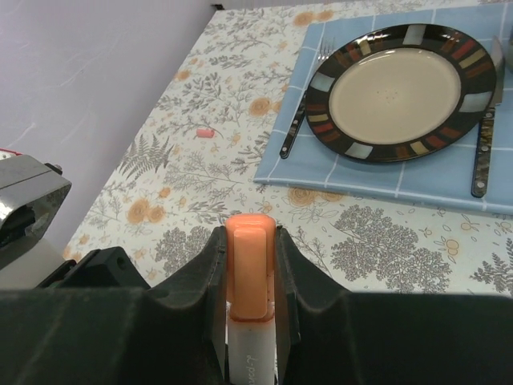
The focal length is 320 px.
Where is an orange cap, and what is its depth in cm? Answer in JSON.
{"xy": [250, 232], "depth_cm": 13.5}
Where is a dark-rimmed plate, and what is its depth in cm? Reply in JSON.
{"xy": [397, 94], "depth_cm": 41.0}
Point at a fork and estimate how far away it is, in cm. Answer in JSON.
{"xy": [326, 47], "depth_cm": 50.2}
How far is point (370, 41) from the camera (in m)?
0.451
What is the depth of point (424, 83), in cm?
40.1
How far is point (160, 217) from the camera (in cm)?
49.7
